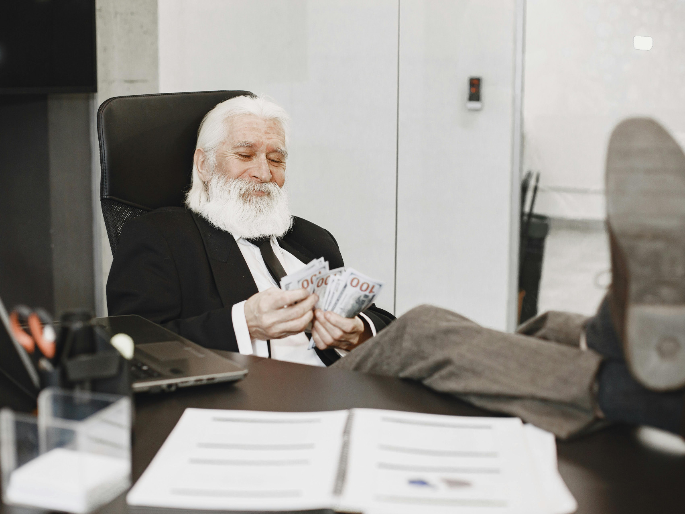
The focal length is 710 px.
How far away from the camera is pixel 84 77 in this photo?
3.19 meters

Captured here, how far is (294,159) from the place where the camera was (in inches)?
141

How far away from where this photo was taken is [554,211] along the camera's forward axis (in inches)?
126

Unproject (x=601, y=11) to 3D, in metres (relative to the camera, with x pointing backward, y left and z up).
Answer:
(-2.96, -1.08, 1.02)

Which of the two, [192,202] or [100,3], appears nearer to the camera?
[192,202]

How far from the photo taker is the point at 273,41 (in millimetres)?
3541

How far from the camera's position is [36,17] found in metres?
3.02

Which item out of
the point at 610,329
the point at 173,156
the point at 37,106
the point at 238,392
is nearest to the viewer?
the point at 610,329

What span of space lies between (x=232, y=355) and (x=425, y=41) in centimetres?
242

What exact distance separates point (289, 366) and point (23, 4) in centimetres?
253

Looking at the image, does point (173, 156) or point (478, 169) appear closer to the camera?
point (173, 156)

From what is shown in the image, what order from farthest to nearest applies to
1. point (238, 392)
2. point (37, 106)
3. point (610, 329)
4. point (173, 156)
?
point (37, 106)
point (173, 156)
point (238, 392)
point (610, 329)

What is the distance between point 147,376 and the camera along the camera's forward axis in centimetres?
100

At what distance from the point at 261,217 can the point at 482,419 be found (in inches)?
49.3

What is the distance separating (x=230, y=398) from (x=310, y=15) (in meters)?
2.83

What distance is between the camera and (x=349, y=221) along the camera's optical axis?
3.55 metres

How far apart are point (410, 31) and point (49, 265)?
2.02m

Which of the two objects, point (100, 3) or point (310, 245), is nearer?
point (310, 245)

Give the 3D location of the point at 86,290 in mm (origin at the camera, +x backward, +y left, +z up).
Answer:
(-3506, 1271, -166)

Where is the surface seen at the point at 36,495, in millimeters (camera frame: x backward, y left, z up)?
(-672, 291, -227)

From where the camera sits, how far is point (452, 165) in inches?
130

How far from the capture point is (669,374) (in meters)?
0.78

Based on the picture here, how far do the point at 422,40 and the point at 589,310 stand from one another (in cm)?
143
